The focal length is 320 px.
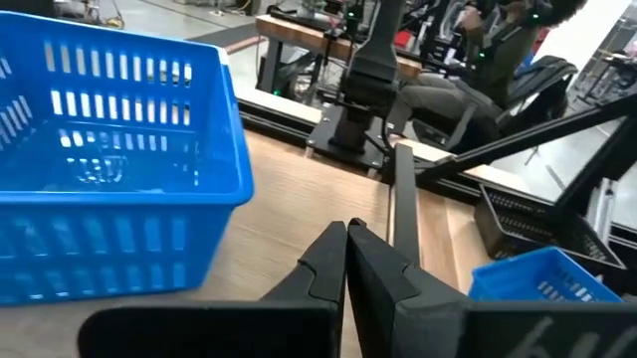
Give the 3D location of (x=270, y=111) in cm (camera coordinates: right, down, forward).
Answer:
(-9.5, -13.3, 61.0)

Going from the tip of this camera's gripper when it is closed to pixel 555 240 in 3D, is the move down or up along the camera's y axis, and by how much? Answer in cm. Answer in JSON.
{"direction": "down", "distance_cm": 6.9}

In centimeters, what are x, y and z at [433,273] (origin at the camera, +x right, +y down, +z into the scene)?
(13.3, 10.9, 38.0)

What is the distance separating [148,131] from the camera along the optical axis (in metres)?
0.449

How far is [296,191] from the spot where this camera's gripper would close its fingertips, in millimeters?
330

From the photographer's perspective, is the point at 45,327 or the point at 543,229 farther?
the point at 543,229

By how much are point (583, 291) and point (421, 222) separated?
19.3 cm

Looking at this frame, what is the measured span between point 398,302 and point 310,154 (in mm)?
477

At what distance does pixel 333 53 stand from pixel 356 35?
165 mm

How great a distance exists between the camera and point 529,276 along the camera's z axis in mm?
375

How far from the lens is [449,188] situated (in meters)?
0.526

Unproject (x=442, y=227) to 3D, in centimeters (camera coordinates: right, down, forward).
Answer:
(17.4, 6.5, 45.9)

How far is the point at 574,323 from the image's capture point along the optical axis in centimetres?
3.5

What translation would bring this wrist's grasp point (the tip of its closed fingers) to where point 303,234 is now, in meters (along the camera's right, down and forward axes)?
(-0.031, 0.042, 0.266)

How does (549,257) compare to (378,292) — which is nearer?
(378,292)

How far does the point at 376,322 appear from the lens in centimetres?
6.8

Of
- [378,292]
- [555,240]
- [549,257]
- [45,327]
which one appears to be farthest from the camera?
[555,240]

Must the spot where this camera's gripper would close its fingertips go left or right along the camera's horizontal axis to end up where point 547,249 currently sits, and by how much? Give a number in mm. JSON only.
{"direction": "right", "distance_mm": 255}

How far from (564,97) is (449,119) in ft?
2.056

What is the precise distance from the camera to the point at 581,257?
0.383m

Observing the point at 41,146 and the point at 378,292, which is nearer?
the point at 378,292

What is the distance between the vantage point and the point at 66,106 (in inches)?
16.29

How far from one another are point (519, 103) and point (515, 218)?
1.367 meters

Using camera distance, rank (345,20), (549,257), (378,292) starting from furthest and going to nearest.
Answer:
(345,20) → (549,257) → (378,292)

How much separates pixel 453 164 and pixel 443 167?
0.015m

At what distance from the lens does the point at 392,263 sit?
7.2 cm

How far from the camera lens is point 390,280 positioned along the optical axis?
0.212 feet
